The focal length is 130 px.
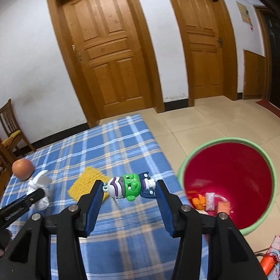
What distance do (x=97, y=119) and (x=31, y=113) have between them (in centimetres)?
96.4

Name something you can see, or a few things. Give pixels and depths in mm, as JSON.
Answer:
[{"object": "tabletop", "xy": [119, 138], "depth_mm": 351}, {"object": "toy", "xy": [128, 186], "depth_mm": 114}]

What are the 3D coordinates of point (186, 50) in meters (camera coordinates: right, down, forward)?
(0.566, -1.067, 1.235)

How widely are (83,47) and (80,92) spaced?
0.609 m

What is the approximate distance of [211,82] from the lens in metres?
1.730

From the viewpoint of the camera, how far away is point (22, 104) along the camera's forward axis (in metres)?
1.175

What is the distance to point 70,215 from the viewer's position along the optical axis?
0.201 ft

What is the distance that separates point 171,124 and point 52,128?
4.980ft

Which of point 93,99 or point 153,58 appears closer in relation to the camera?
point 153,58

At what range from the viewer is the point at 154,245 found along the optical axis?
0.446ft

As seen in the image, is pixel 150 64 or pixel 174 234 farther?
pixel 150 64

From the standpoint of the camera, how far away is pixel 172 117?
1514 millimetres

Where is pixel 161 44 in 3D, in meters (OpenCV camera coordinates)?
(0.261, -1.054, 1.173)

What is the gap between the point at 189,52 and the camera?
49.54 inches

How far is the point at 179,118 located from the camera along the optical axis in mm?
1488

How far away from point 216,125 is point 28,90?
223.0cm

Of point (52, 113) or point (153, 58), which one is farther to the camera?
point (52, 113)

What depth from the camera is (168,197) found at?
0.288ft
